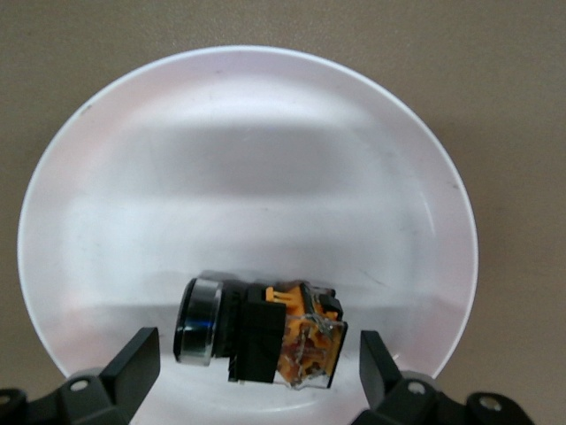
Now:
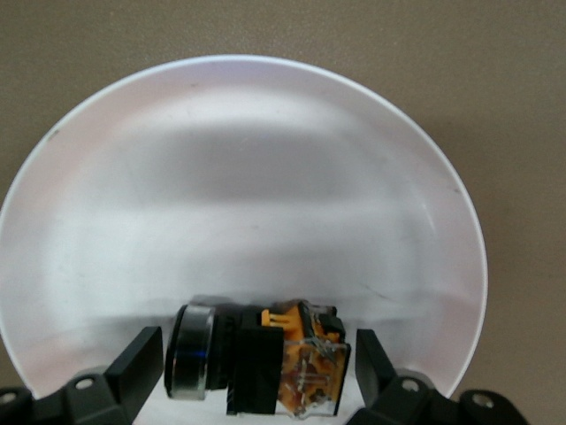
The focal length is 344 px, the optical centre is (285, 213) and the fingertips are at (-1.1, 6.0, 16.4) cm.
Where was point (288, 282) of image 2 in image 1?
[292, 264]
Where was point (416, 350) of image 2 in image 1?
[406, 336]
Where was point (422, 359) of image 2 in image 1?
[411, 345]
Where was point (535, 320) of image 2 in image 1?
[517, 315]
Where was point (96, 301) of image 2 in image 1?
[111, 270]
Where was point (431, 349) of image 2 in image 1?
[420, 336]
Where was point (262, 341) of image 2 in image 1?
[266, 314]
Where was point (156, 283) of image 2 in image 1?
[168, 257]
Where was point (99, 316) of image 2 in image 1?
[113, 283]
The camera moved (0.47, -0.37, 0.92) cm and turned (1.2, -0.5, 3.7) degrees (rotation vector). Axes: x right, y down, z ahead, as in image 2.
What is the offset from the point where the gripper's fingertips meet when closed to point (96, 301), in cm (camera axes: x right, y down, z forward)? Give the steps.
In image 1: (111, 270)
Lens distortion: small
Corrected for the turn = (111, 270) rotated by (-1.2, 0.5, -3.7) degrees = (118, 288)
Parallax in x = 118 - 96 = 22 px
Pixels from centre = 118 - 285 = -167 px
Depth = (focal length × move right - pixels from centre × move ahead) / parallax = (344 × 0.47 - (-167) × 0.92) / 22 = (161.68 - (-153.64)) / 22 = 315.32 / 22 = 14.3 cm
Right of the camera = (x - centre x) × depth / focal length = (96 - 285) × 14.3 / 344 = -7.9 cm
Down from the camera = (y - centre y) × depth / focal length = (301 - 213) × 14.3 / 344 = 3.7 cm
From the fingertips = (right, down, depth) - fingertips = (-7.9, 3.7, 14.3) - (-1.1, 6.0, 16.4) = (-6.8, -2.3, -2.1) cm
Would closing now pinch that exact spot? no
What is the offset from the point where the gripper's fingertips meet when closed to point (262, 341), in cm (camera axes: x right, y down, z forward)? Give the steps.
In image 1: (266, 314)
Lens distortion: small
Corrected for the turn = (266, 314) rotated by (-1.2, 0.5, -3.7) degrees = (276, 323)
Parallax in y = 323 - 341 = -18 px
Pixels from centre = 323 - 213 = 110 px
Depth = (focal length × move down - pixels from centre × move ahead) / parallax = (344 × (-0.37) - 110 × 0.92) / (-18) = (-127.28 - 101.2) / (-18) = -228.48 / (-18) = 12.7 cm
Right of the camera = (x - centre x) × depth / focal length = (262 - 285) × 12.7 / 344 = -0.8 cm
Down from the camera = (y - centre y) × depth / focal length = (341 - 213) × 12.7 / 344 = 4.7 cm
From the fingertips = (right, down, depth) - fingertips = (-0.8, 4.7, 12.7) - (-1.1, 6.0, 16.4) = (0.3, -1.3, -3.7) cm
Would closing now pinch that exact spot? maybe
